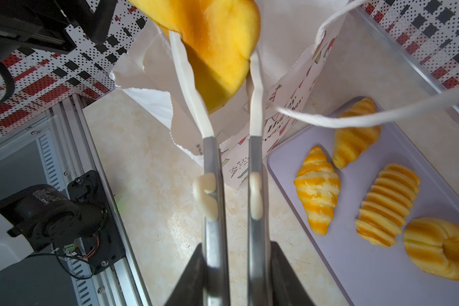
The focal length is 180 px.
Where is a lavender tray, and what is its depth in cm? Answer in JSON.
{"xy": [369, 275], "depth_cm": 32.8}
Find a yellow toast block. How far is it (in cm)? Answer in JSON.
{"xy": [207, 35], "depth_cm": 10.9}
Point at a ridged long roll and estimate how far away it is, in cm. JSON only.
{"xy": [387, 202], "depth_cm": 32.2}
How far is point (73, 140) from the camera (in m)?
0.458
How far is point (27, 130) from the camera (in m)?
0.473
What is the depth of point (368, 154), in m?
0.378
